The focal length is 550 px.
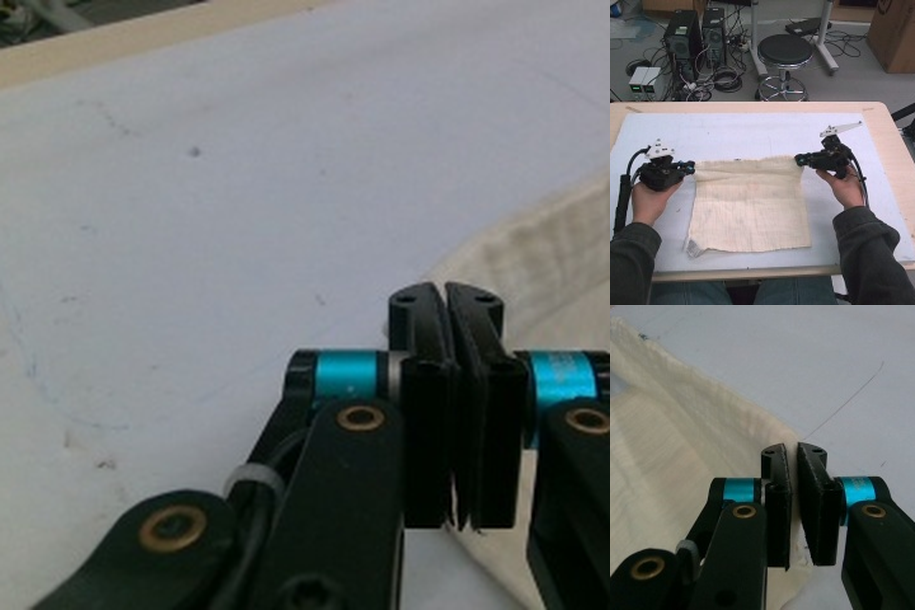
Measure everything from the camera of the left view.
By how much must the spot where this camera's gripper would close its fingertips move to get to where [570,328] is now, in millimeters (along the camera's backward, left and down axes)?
(-67, -64, 1)

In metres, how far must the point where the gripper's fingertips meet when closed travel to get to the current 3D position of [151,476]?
0.097

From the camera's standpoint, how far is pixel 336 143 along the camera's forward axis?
25.9 cm

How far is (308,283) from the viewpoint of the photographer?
0.679 ft

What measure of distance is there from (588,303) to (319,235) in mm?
105

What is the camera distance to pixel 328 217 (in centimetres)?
22.8

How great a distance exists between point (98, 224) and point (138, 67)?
0.117 m

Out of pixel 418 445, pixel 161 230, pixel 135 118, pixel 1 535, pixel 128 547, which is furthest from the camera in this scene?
pixel 135 118

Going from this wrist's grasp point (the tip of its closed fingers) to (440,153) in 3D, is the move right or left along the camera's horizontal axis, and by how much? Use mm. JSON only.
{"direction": "right", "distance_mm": 38}

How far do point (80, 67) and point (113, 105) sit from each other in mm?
44

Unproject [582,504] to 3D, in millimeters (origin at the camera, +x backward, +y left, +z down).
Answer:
(-57, -31, 22)

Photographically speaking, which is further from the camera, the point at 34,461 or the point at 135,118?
the point at 135,118

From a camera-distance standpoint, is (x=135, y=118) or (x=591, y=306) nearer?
(x=591, y=306)

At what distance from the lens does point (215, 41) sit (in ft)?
1.039

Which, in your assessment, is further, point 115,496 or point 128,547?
point 115,496

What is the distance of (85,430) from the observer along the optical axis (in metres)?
0.175

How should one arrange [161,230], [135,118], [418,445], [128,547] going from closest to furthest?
1. [128,547]
2. [418,445]
3. [161,230]
4. [135,118]

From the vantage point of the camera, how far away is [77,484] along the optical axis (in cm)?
16.5

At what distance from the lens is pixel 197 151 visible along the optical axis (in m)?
0.257

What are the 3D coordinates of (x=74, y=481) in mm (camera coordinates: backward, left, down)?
(-166, 64, 50)

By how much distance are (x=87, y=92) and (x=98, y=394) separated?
0.174 meters

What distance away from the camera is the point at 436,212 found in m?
0.229

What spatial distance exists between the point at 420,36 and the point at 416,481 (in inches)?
12.23

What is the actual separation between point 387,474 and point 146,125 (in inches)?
9.73

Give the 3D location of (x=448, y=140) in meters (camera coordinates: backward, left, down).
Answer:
(-0.258, -0.069, -0.079)

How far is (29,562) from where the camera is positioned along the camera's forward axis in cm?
15.3

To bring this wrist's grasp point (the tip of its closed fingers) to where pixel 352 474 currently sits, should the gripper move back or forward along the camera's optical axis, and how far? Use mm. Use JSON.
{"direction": "back", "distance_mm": 49}
